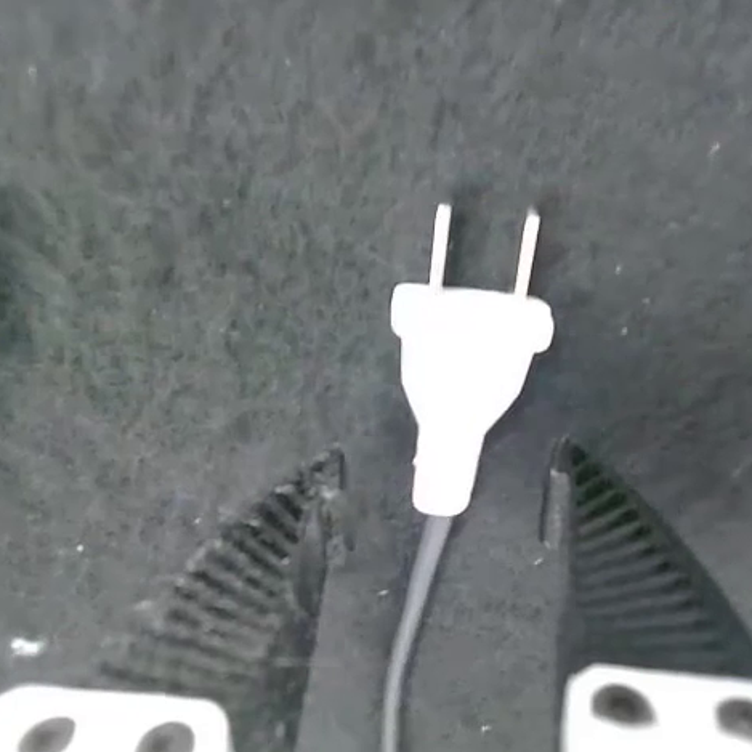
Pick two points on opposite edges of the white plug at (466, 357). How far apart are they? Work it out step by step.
Physical size ≈ 2.4 cm
Edge pixels: (401, 365), (546, 348)
Size in pixels = √((546 − 401)² + (365 − 348)²) = 146 px
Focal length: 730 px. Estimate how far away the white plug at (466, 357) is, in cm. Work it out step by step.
Depth = focal length × physical size / size in pixels = 730 × 2.4 / 146 = 12.0 cm
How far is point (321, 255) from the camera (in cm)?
11.5
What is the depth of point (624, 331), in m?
0.119
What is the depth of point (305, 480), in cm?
12.0
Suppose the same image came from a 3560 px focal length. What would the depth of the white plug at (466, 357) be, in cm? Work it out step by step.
Depth = focal length × physical size / size in pixels = 3560 × 2.4 / 146 = 58.5 cm
